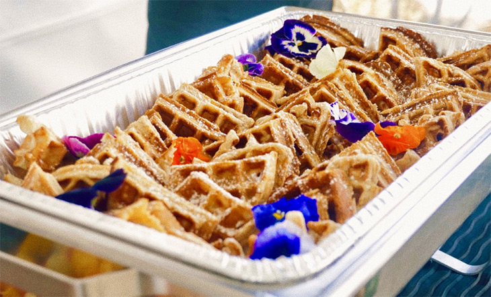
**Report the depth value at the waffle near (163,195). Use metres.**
0.582 metres

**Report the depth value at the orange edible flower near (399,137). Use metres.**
0.683 metres

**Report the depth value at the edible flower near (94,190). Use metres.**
0.560 metres

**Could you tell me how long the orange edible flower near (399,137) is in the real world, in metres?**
0.045 metres

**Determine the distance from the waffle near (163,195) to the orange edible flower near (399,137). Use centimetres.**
23.8 centimetres

